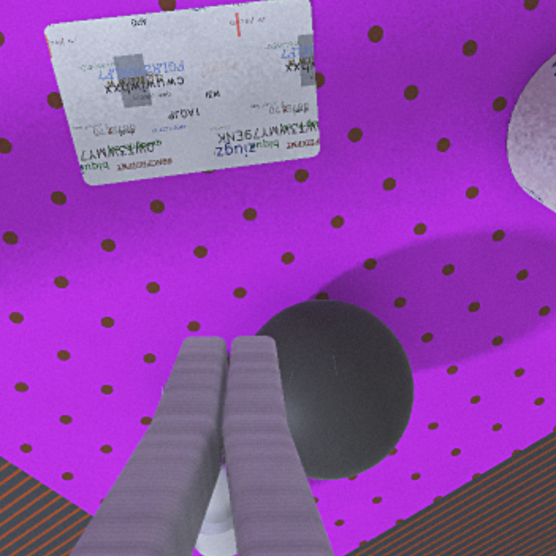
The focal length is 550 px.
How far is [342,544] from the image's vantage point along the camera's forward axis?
0.314 m

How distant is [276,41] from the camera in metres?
0.181

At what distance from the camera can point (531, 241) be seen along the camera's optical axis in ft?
0.764

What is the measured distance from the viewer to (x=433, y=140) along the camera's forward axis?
206mm

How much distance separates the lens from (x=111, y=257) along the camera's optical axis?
0.698ft

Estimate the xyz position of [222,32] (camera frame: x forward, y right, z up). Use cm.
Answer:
(17.8, -1.8, 8.1)

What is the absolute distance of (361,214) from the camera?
217 mm

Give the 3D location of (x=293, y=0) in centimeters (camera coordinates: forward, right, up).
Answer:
(17.6, 0.5, 9.1)

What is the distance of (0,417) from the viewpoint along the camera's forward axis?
243 millimetres

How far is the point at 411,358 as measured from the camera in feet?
0.839
